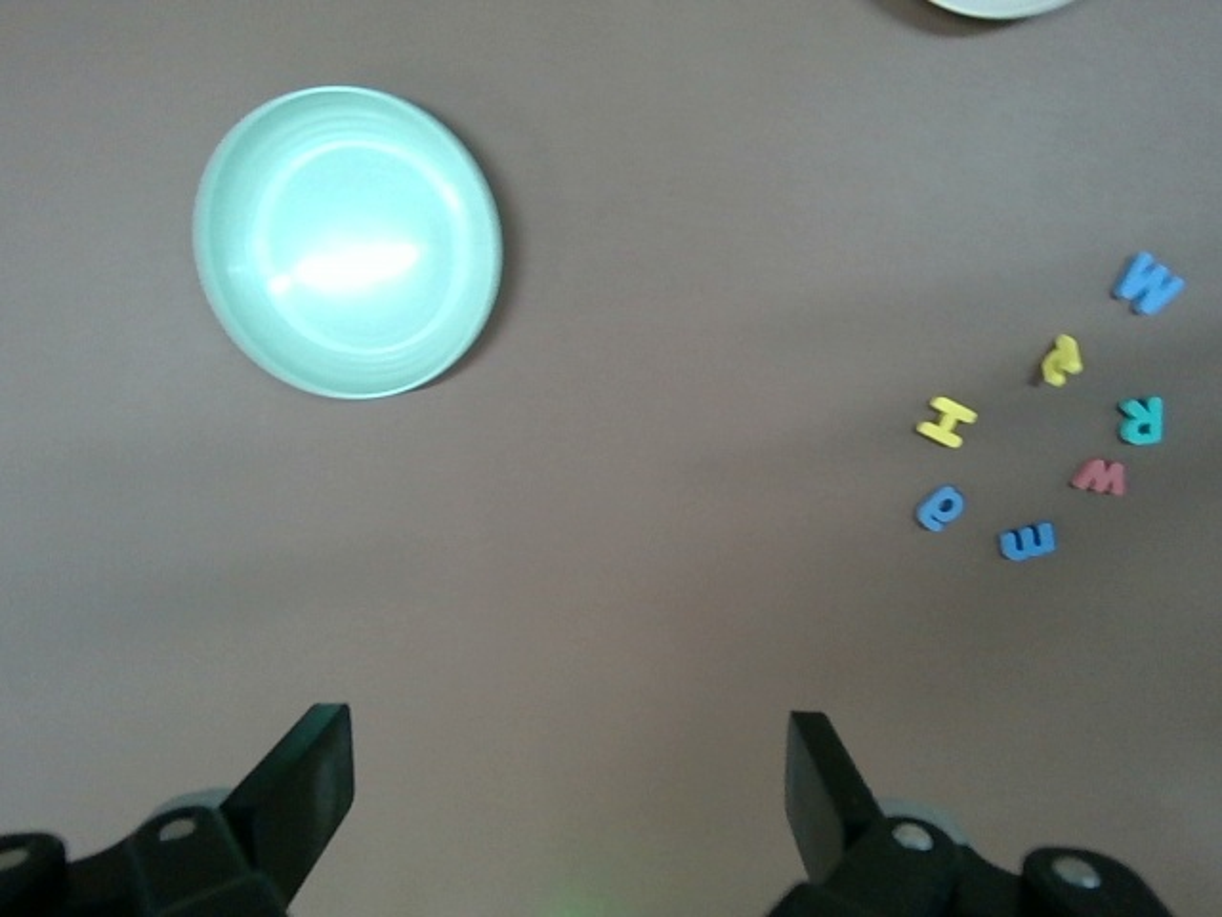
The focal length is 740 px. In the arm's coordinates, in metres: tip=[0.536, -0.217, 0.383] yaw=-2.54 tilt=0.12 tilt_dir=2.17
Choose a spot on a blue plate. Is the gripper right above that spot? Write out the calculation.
Blue plate: pixel (350, 228)
Spot straight below the gripper: (602, 441)
Error right in the picture ≈ -0.169 m
Error up in the picture ≈ 0.153 m
Picture right, in the arm's axes = (cos(yaw), sin(yaw)) = (cos(-2.54), sin(-2.54)) = (-0.824, -0.566)
Picture up, in the arm's axes = (-sin(yaw), cos(yaw)) = (0.566, -0.824)
Move = error right × picture right + error up × picture up = -0.169 × (-0.824, -0.566) + 0.153 × (0.566, -0.824) = (0.226, -0.030) m
New position = tip + move = (0.536, -0.217) + (0.226, -0.030) = (0.762, -0.247) m
Distance to move = √(0.226² + (-0.030)²) = 0.228 m
Lined up (within 0.02 m)? 0.228 ≥ 0.02, so no
